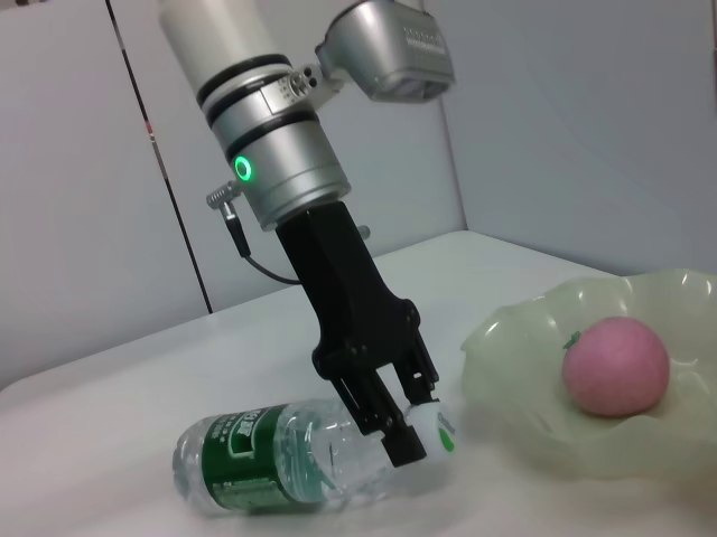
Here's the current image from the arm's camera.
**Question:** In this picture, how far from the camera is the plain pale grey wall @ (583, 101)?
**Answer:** Roughly 63.7 cm from the viewpoint.

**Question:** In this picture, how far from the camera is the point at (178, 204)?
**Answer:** Roughly 81.0 cm from the viewpoint.

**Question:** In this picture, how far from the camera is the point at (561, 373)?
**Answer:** Roughly 45.3 cm from the viewpoint.

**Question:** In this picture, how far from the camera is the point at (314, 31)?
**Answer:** Roughly 80.6 cm from the viewpoint.

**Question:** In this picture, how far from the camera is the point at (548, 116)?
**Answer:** Roughly 68.8 cm from the viewpoint.

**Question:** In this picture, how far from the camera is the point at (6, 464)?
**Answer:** Roughly 57.1 cm from the viewpoint.

